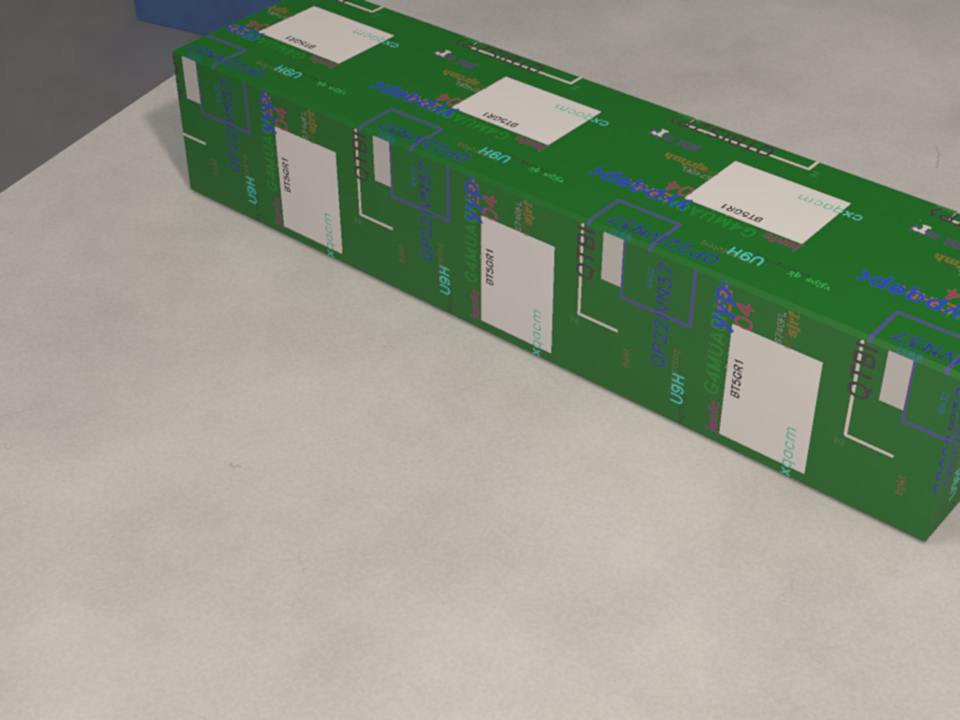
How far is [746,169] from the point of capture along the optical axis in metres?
0.289

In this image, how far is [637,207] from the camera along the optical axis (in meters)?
0.278

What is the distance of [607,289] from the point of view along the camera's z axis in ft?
0.917

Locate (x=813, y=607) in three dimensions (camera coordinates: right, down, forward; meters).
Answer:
(0.054, 0.040, 0.248)

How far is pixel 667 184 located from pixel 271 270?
0.091 m

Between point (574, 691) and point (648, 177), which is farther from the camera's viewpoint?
point (648, 177)

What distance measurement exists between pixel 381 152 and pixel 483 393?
0.053 meters

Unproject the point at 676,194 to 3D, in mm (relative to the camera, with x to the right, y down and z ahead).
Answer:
(36, -31, 282)

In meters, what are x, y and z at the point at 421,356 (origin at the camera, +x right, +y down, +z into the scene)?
(-0.012, -0.001, 0.302)

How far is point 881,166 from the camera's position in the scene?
0.362 metres

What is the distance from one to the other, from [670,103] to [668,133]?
9.0 cm

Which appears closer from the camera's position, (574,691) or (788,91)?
(574,691)

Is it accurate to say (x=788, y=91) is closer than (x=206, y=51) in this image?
No

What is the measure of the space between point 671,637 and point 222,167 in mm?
158

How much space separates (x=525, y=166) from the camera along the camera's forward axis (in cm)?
29.0

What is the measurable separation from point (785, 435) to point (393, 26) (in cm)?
13.5

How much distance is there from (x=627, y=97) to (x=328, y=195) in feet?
0.214

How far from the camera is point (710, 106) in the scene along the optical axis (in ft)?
1.267

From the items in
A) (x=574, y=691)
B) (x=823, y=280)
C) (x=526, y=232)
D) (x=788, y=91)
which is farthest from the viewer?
(x=788, y=91)

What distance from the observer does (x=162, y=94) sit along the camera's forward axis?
0.392 meters

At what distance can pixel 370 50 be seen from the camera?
331 mm

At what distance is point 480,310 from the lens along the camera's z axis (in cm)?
30.6

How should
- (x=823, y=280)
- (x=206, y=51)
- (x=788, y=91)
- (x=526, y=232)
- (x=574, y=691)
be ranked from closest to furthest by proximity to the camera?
(x=574, y=691)
(x=823, y=280)
(x=526, y=232)
(x=206, y=51)
(x=788, y=91)
